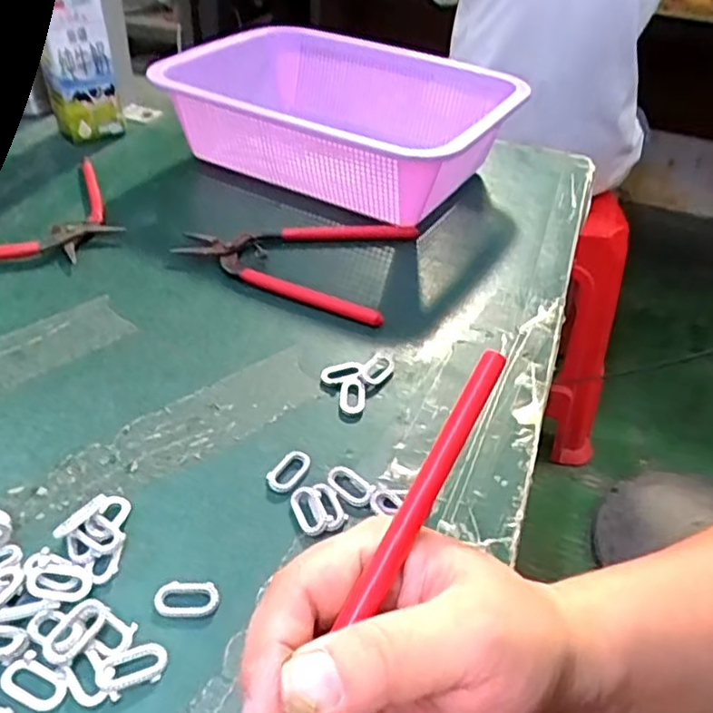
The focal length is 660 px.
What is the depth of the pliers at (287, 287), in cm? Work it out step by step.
Edge pixels: (171, 248), (384, 320)
Actual size across the view ≈ 15.5 cm
Size in pixels = sqrt((384 - 171)^2 + (320 - 248)^2) = 225 px
Depth = focal length * actual size / size in pixels = 660 * 15.5 / 225 = 45.5 cm
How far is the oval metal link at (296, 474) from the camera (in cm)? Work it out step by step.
Edge pixels: (270, 490), (307, 454)
Actual size across the view ≈ 2.4 cm
Size in pixels = sqrt((307 - 270)^2 + (490 - 454)^2) = 52 px
Depth = focal length * actual size / size in pixels = 660 * 2.4 / 52 = 30.5 cm
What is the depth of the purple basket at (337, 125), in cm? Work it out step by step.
Edge pixels: (147, 70), (487, 157)
Actual size across the view ≈ 28.9 cm
Size in pixels = sqrt((487 - 147)^2 + (157 - 70)^2) = 351 px
Depth = focal length * actual size / size in pixels = 660 * 28.9 / 351 = 54.3 cm
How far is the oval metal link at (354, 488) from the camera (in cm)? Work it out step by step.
Edge pixels: (329, 472), (369, 502)
Actual size across the view ≈ 2.4 cm
Size in pixels = sqrt((369 - 329)^2 + (502 - 472)^2) = 50 px
Depth = focal length * actual size / size in pixels = 660 * 2.4 / 50 = 31.7 cm
